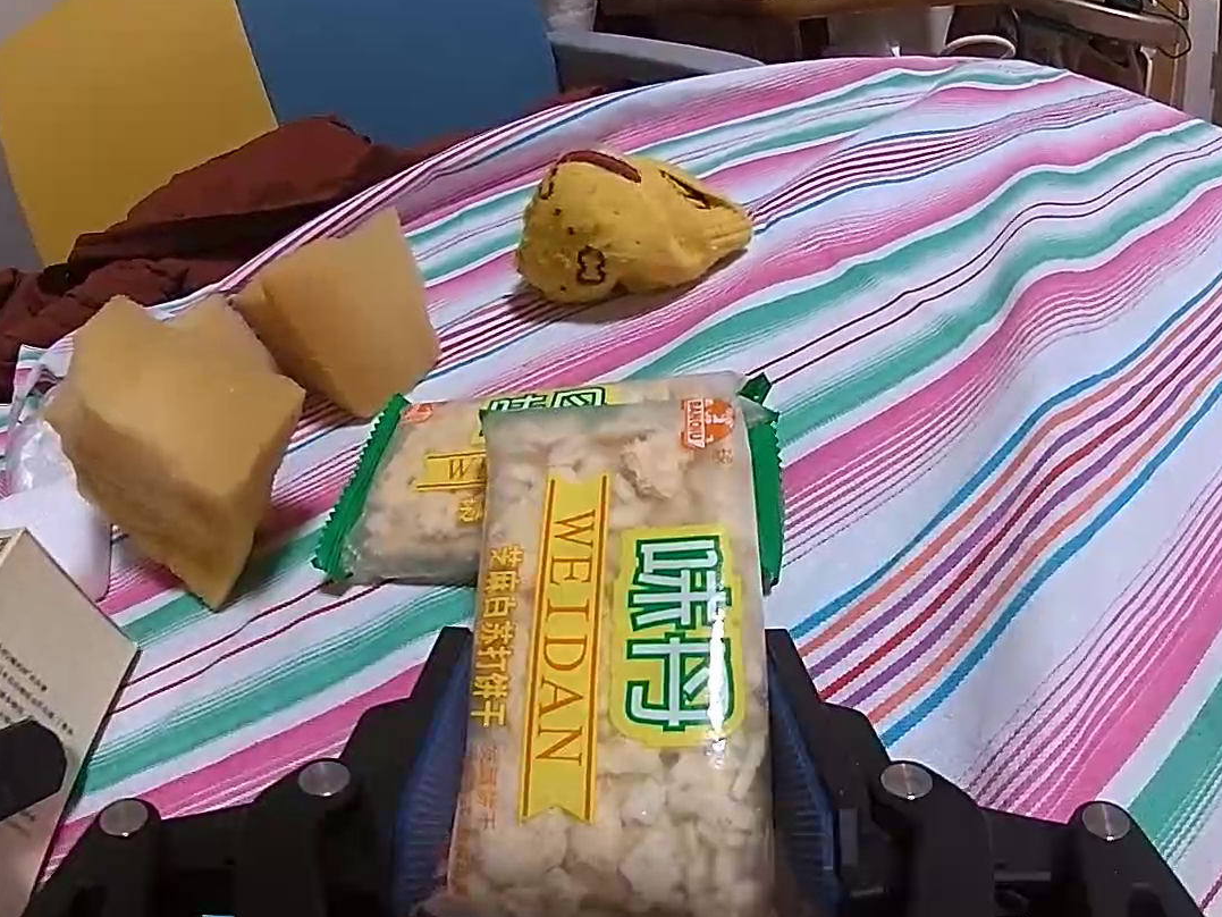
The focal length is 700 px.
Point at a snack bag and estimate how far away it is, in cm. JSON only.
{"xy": [617, 775], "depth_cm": 9.4}
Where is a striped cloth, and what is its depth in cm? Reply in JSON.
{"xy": [1140, 431], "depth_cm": 14.6}
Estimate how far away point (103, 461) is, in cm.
13.8
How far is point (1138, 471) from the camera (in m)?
0.136
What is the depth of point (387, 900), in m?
0.064
